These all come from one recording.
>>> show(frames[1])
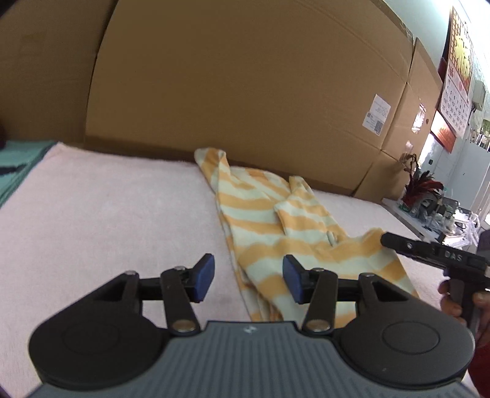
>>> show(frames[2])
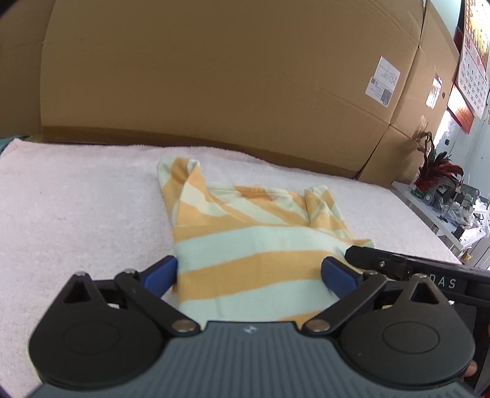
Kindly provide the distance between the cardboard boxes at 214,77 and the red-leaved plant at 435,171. Close to 23.8 inches.
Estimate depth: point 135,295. I'd say 2.8 inches.
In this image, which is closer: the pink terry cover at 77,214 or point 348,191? Should be the pink terry cover at 77,214.
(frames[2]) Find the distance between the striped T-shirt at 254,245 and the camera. 5.9 inches, roughly.
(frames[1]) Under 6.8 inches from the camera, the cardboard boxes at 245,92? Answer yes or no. No.
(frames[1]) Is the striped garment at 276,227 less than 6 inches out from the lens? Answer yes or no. No.
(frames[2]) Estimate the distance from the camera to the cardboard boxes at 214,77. Around 11.4 inches.
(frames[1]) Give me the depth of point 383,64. Point 383,64 sits about 15.7 inches away.
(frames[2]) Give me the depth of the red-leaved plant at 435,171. 19.0 inches, roughly.
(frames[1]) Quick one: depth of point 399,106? It's about 19.0 inches away.
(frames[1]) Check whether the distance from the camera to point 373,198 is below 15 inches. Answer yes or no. No.
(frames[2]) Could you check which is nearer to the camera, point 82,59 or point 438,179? The nearer one is point 82,59.
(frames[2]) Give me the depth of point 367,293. The camera is 3.0 inches from point 367,293.
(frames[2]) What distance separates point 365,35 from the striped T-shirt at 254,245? Around 16.0 inches, point to point.
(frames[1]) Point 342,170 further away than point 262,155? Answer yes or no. Yes.
